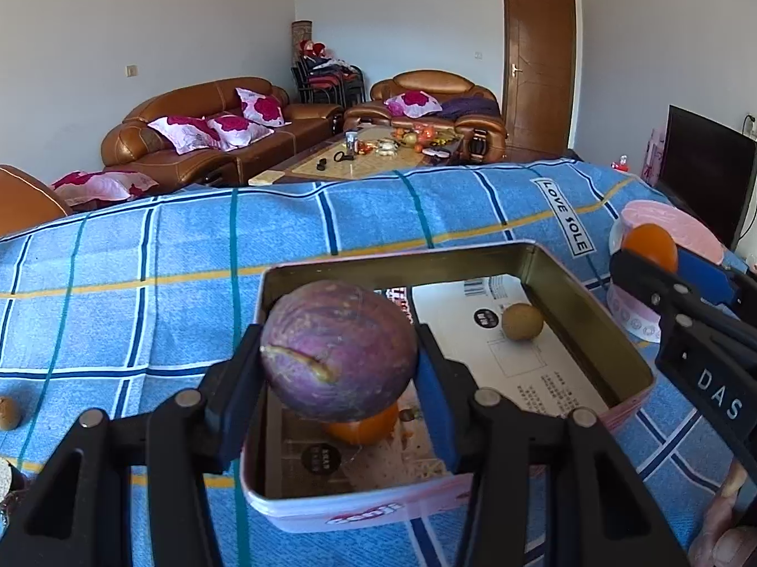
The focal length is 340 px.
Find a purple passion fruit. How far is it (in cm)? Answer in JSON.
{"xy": [339, 358], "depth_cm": 8.5}
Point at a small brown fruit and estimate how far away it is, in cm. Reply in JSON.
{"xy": [522, 322], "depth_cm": 19.6}
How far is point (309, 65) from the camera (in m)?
3.523
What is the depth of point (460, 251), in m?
0.229
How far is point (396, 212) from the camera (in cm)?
28.5
